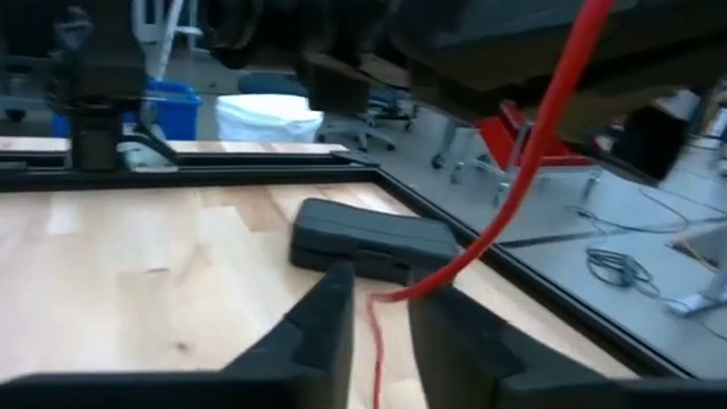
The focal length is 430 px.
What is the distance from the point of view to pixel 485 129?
3108 mm

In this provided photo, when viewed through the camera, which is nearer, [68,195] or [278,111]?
[68,195]

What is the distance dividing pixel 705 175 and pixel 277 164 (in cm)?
500.6

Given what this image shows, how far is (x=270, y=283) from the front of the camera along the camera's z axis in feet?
1.187

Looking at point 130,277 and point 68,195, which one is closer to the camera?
point 130,277

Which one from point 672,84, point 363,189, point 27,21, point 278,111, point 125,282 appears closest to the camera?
point 672,84

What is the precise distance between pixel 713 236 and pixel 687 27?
3.679 m

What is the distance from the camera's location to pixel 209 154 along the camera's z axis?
0.569 m

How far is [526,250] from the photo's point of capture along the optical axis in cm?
234.9

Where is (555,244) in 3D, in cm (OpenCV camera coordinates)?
(109.7, 22.8, 250.5)

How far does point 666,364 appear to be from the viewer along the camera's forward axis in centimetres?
33.5

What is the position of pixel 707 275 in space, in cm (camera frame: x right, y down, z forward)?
(192.2, 40.1, 246.9)

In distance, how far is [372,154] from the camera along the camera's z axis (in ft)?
11.303

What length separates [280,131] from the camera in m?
1.585

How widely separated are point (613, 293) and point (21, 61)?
139.97 inches

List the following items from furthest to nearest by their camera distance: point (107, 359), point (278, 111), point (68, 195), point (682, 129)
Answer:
point (278, 111), point (68, 195), point (107, 359), point (682, 129)

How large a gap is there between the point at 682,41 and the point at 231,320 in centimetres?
30.2

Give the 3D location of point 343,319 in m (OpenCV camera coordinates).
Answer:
(-0.004, 0.020, 0.075)

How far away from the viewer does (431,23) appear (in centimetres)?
9.6

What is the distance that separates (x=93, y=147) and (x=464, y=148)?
10.420 ft

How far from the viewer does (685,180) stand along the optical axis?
157.80 inches

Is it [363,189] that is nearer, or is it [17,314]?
[17,314]

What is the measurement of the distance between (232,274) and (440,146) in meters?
3.251
